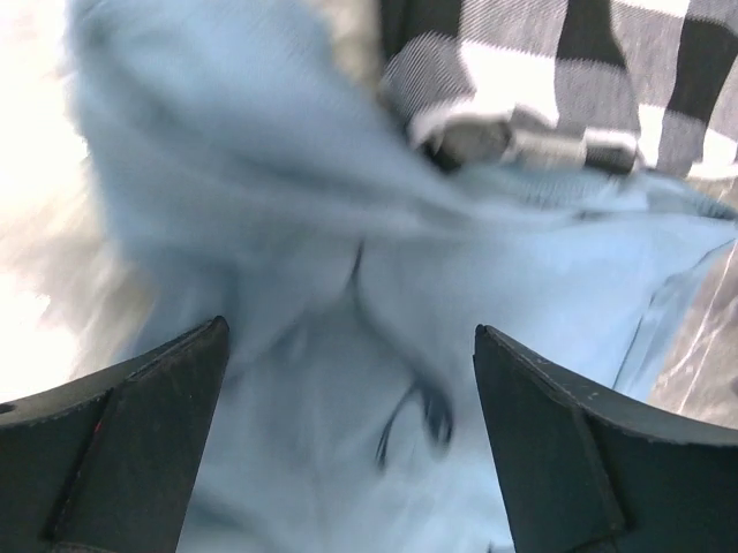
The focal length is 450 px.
As far as I can tell, pixel (42, 357) is 148 millimetres from the camera.
Pixel (206, 392) appears at a camera distance of 131 millimetres.
The camera sees pixel (61, 143) at a depth of 137 millimetres.
In camera coordinates, pixel (53, 59) has a depth of 132 millimetres.
From the viewpoint of this photo, pixel (63, 206) is 141 millimetres away.
The camera is separated from pixel (513, 312) by 200 millimetres.
